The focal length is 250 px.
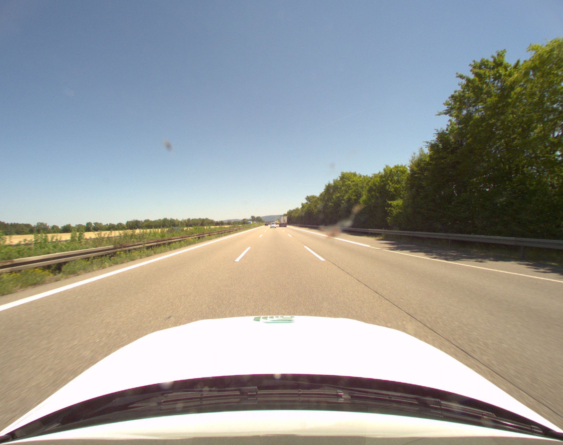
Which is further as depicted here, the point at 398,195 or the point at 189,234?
the point at 398,195

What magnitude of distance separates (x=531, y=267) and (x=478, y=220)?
6836 millimetres

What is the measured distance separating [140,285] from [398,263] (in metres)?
8.13

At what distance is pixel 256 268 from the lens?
8.51 metres

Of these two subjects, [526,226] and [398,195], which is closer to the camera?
[526,226]

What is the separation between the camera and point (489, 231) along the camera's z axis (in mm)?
13189

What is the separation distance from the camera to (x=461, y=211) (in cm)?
1487

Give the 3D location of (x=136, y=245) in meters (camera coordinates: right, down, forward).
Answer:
(-7.15, 1.12, 12.20)

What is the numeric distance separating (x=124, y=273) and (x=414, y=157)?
21140 mm

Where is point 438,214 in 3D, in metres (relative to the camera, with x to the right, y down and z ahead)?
(10.03, -0.51, 16.70)

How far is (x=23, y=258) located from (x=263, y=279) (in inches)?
266

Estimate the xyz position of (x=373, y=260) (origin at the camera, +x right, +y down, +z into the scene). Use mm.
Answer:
(3493, 1440, 9856)

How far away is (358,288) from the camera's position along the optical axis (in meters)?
5.68

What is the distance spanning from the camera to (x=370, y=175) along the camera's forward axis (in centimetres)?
3815

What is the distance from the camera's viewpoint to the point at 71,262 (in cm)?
812

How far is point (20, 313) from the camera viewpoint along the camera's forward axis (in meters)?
4.27

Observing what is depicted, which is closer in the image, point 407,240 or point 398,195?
point 407,240

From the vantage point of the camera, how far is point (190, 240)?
18918 mm

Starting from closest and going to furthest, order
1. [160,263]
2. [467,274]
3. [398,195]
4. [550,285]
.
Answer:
[550,285] < [467,274] < [160,263] < [398,195]

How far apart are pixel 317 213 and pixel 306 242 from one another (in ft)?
151

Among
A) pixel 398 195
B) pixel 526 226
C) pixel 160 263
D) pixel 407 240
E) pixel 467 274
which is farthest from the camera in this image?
pixel 398 195

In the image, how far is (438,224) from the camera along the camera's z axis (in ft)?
54.8

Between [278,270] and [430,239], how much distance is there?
46.4 feet
